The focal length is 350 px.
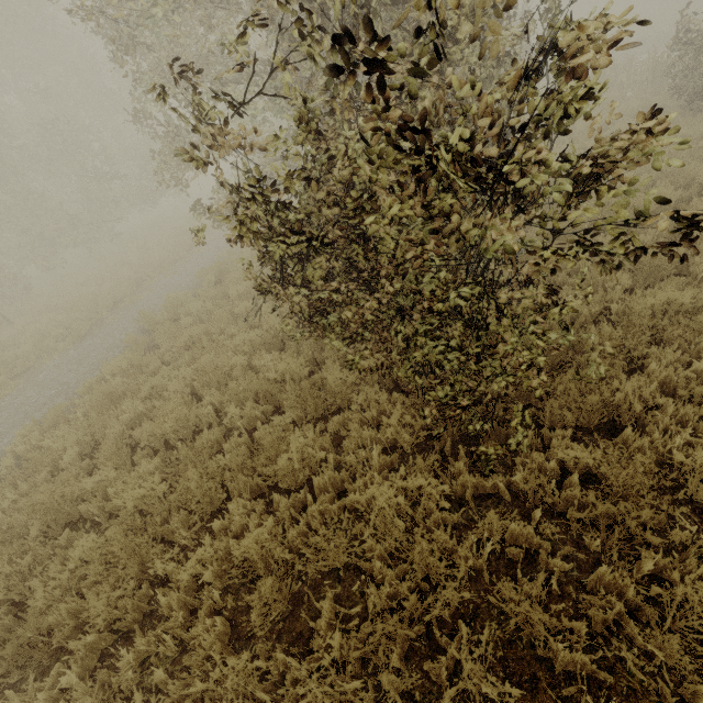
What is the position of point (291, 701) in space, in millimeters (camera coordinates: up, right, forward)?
(-2692, -461, 2705)

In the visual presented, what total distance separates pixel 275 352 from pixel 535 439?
4.53 meters

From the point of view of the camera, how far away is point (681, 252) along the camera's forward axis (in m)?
5.50

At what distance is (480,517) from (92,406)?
7.07 meters

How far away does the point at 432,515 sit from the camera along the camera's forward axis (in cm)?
356

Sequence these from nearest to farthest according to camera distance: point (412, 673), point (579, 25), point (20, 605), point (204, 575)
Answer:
point (579, 25), point (412, 673), point (204, 575), point (20, 605)

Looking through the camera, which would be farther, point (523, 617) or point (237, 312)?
point (237, 312)

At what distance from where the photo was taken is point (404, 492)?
12.5 feet

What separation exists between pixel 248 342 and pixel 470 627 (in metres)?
5.87

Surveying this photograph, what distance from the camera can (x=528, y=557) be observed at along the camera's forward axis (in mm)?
3285

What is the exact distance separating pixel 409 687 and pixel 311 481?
2.28 m

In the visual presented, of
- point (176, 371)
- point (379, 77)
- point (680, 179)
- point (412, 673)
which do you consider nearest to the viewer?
point (379, 77)

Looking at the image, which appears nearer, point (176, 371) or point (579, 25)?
point (579, 25)

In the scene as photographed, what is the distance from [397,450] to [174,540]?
301 cm

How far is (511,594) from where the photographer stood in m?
2.68

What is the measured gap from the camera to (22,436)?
22.9 ft

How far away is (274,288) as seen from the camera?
3.79 meters

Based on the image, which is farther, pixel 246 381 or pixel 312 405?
pixel 246 381

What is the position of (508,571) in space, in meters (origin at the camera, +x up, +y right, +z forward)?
(-2.03, 1.44, 3.24)

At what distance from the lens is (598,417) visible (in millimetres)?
3725

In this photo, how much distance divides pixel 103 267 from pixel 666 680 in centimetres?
2135

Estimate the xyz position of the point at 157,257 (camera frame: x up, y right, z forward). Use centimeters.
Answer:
(406, -839, 1520)

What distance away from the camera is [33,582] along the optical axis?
420 cm
